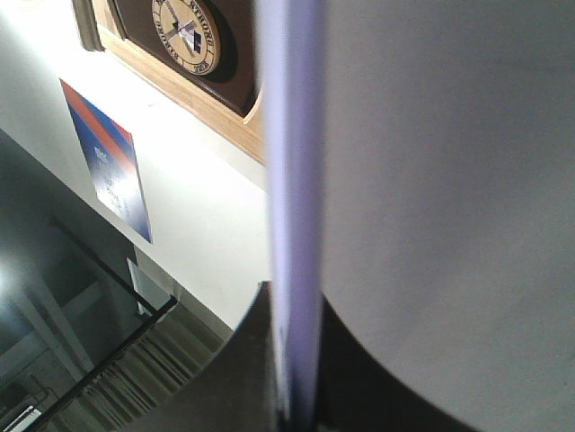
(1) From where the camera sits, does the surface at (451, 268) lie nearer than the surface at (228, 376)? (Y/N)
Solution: N
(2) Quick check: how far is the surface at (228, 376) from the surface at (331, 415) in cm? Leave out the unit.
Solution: 1.9
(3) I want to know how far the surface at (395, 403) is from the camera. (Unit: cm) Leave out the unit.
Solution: 6.5
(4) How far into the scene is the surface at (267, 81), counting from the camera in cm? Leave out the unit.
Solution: 6.8
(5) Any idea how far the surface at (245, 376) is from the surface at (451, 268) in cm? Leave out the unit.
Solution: 50.2
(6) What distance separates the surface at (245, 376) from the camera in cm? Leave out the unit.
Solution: 7.3
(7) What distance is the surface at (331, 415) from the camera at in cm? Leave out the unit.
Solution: 6.1
